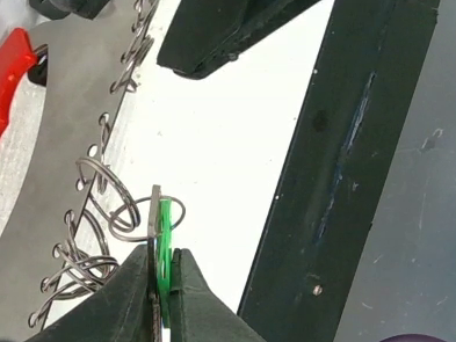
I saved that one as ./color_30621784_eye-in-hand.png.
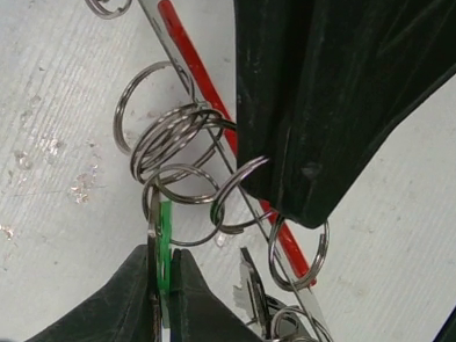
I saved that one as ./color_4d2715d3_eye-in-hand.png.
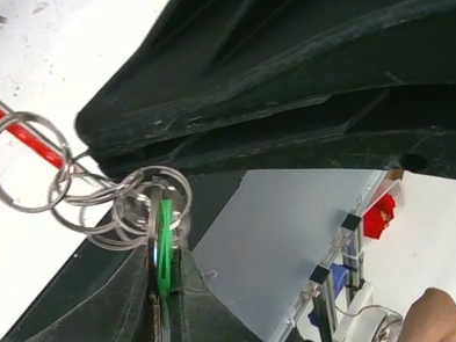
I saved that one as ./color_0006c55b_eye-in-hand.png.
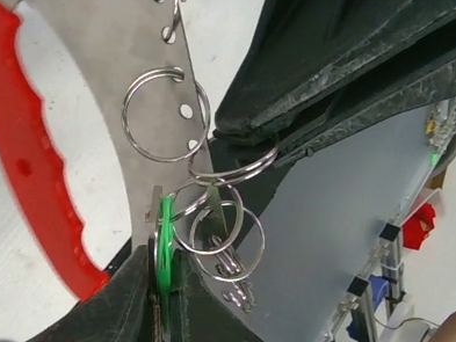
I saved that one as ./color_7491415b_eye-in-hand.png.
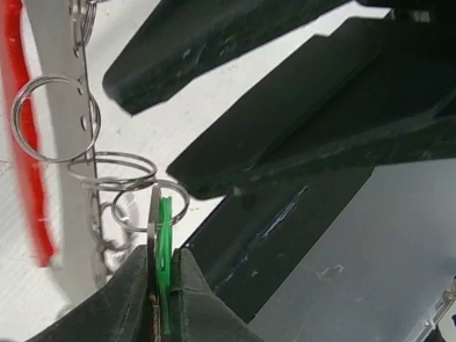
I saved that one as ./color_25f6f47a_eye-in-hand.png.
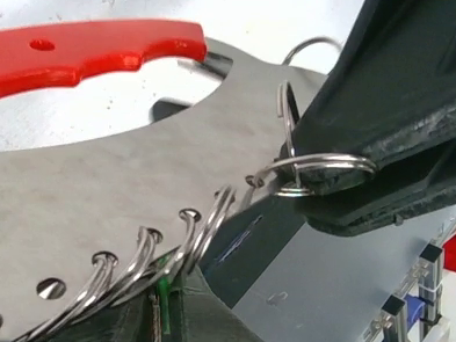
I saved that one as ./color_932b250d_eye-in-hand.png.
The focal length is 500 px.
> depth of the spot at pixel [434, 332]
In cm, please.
about 106 centimeters
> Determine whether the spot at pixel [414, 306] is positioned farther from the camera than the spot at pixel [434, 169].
yes
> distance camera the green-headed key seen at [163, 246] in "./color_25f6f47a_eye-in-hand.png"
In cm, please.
about 12 centimeters
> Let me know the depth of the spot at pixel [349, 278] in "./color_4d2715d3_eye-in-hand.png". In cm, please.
about 29 centimeters
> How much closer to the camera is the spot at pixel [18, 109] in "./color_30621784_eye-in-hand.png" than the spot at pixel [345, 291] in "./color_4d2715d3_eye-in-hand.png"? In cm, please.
8 centimeters
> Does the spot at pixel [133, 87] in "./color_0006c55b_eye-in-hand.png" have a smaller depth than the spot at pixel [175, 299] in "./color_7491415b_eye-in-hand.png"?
no
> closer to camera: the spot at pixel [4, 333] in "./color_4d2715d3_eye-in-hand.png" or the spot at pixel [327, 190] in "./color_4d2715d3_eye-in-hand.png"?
the spot at pixel [327, 190] in "./color_4d2715d3_eye-in-hand.png"
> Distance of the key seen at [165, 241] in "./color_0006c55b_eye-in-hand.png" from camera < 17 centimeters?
yes
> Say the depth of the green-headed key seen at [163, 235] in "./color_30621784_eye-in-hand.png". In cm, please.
about 12 centimeters
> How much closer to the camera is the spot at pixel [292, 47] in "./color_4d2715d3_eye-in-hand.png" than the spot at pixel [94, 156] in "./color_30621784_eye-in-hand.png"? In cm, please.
6 centimeters
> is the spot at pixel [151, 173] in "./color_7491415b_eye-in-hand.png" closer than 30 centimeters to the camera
yes
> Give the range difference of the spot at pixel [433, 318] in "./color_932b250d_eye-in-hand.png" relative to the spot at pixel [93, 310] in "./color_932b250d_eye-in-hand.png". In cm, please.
about 94 centimeters
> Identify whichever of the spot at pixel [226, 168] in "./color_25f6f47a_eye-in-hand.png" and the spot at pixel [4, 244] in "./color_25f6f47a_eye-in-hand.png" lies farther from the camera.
the spot at pixel [4, 244] in "./color_25f6f47a_eye-in-hand.png"
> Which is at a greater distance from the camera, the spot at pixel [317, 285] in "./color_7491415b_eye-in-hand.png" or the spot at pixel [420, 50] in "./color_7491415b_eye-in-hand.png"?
the spot at pixel [317, 285] in "./color_7491415b_eye-in-hand.png"
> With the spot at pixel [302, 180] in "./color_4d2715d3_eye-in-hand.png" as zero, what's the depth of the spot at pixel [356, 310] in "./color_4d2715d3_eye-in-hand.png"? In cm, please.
about 20 centimeters
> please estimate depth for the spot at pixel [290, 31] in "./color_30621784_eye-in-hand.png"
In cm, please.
about 32 centimeters
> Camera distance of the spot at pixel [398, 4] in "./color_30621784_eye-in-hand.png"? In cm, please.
about 39 centimeters
